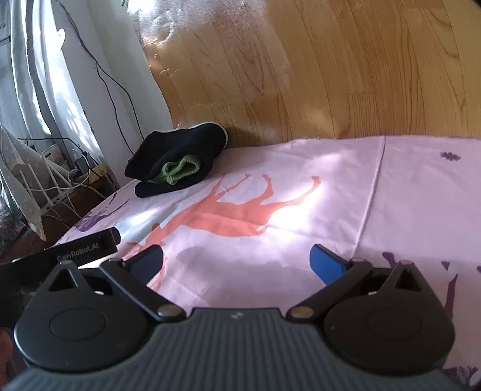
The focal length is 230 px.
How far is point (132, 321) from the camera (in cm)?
4.9
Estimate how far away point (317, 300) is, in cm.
6.2
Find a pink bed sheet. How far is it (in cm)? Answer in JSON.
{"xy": [236, 236], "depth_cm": 23.0}
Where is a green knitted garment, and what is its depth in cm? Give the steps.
Pixel: (173, 171)
Endpoints: (169, 161), (179, 180)
Apparent size = √((179 − 169)² + (180 − 161)²) = 21 px
Actual size ≈ 3.7 cm
Depth = focal length × actual size ÷ apparent size = 230 × 3.7 ÷ 21 = 40.5 cm
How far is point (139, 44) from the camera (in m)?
0.485
